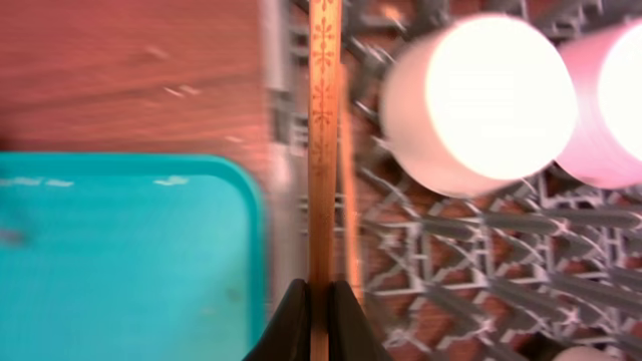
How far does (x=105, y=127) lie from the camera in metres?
0.262

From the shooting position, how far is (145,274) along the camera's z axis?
0.832 feet

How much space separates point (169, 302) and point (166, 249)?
4.1cm

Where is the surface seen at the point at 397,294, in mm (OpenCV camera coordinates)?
(64, 93, 262)

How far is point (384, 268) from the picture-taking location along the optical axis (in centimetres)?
26.3

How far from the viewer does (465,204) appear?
0.265m

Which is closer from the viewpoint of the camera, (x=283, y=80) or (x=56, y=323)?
(x=283, y=80)

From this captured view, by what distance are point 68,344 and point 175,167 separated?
0.510 ft

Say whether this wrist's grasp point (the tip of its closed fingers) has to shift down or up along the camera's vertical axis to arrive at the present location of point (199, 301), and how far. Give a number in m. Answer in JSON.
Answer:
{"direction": "down", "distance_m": 0.061}

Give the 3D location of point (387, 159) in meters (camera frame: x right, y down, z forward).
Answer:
(0.056, -0.015, 0.262)

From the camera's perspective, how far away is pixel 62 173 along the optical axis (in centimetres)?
25.3

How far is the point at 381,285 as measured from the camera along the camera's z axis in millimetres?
262

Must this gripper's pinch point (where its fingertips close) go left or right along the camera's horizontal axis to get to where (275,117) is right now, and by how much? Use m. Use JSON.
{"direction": "left", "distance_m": 0.023}

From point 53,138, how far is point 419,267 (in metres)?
0.311

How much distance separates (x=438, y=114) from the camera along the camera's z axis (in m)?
0.181

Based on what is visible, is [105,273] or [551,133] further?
[105,273]

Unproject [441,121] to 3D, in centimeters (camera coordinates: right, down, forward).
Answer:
(6.9, -3.2, 18.1)

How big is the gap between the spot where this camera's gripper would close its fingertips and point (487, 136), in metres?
0.144

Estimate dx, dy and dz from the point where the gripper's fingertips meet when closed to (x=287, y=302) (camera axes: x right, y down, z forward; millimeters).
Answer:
(-7, -6, -17)

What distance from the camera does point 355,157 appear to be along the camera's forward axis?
0.262 m

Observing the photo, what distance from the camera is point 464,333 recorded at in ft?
0.857

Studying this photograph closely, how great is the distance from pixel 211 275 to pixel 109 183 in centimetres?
10.9

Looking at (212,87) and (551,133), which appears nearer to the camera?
(551,133)

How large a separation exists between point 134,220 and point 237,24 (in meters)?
0.183

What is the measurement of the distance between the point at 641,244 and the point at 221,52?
15.07 inches
